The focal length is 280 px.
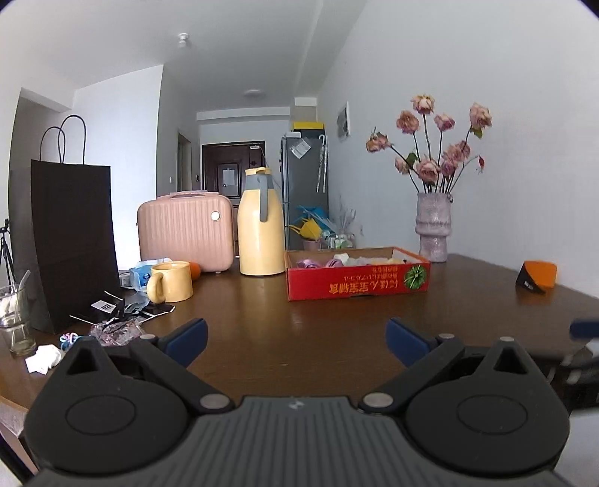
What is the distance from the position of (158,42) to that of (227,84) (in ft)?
4.631

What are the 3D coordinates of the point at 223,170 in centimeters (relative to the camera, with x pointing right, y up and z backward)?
(-133.7, 145.6, -478.3)

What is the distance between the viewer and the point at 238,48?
93.47 inches

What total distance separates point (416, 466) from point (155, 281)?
1.888 feet

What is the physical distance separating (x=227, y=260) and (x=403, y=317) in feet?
1.752

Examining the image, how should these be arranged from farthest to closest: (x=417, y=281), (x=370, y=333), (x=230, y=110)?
(x=230, y=110) > (x=417, y=281) > (x=370, y=333)

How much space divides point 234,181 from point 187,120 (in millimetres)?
1454

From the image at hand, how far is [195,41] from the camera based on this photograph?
2094 mm

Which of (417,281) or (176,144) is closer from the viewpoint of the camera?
(417,281)

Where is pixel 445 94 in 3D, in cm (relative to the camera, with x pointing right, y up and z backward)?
(64.0, 67.8, -95.1)

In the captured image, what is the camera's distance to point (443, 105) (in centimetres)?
98.7

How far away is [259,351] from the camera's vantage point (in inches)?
14.62

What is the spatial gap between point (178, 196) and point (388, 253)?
653 mm

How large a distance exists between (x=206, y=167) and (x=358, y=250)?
4.611 metres

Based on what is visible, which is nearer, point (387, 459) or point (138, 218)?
point (387, 459)

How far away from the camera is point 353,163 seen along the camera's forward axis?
7.781 feet

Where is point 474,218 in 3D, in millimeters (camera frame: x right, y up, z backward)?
(672, 126, -913)

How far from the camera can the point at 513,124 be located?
2.053 ft

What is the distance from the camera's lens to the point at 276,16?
182.3 cm

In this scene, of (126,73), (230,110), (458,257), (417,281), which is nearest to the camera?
(417,281)

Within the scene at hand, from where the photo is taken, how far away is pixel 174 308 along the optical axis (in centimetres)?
53.0

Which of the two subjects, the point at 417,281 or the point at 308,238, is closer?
the point at 417,281

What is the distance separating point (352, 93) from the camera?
85.17 inches
